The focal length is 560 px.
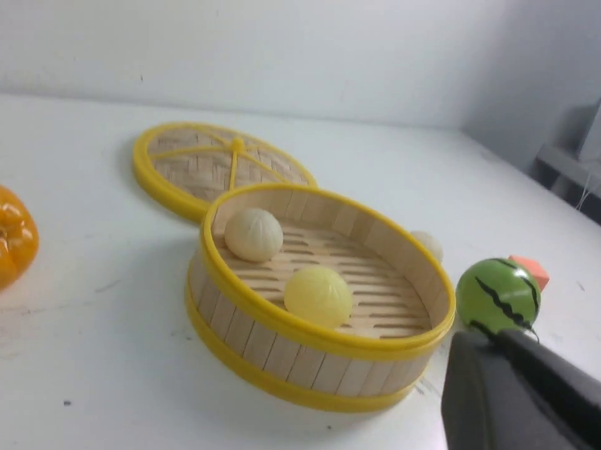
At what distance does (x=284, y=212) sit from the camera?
562mm

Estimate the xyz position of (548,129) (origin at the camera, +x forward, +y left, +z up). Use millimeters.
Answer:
(1323, -558, 217)

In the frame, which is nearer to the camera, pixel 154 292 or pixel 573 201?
pixel 154 292

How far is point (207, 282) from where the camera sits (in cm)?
42.2

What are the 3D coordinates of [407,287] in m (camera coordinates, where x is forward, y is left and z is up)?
(0.541, -0.101, -0.059)

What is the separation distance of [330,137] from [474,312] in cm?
44.8

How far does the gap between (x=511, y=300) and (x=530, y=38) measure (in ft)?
2.467

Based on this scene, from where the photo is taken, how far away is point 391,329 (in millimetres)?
478

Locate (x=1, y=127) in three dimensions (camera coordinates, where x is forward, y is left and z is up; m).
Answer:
(0.598, 0.323, 0.105)

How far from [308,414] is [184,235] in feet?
0.718

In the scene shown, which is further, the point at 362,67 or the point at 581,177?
the point at 581,177

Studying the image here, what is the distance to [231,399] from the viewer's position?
1.298 feet

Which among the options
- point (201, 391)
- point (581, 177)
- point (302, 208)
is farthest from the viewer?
point (581, 177)

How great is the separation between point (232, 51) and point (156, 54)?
0.362 feet

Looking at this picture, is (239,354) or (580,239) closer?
(239,354)

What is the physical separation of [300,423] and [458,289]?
239mm

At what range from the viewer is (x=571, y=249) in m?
0.845

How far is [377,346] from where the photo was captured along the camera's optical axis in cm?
39.7

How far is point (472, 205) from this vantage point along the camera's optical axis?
86.4 cm

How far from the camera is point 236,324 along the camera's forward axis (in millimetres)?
405

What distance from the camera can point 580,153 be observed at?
136.4cm

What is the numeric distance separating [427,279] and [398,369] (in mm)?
127

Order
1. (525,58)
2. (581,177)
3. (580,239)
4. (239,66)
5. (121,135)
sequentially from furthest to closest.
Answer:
(581,177)
(525,58)
(580,239)
(239,66)
(121,135)
